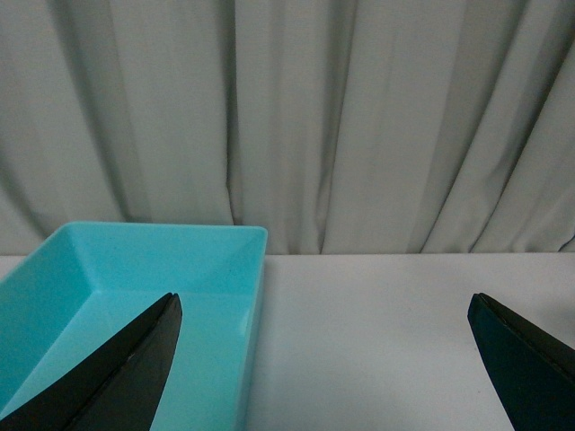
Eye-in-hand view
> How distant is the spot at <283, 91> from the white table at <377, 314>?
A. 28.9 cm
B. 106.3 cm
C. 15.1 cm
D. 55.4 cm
A. 28.9 cm
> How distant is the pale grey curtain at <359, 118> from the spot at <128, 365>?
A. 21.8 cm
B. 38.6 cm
B. 38.6 cm
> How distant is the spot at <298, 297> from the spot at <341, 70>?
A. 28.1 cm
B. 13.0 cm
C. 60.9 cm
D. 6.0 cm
A. 28.1 cm
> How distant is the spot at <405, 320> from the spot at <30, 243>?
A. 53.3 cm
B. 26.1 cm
A. 53.3 cm
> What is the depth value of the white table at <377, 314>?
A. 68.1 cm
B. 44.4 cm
B. 44.4 cm
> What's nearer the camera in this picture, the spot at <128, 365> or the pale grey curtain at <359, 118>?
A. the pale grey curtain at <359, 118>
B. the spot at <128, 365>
B. the spot at <128, 365>
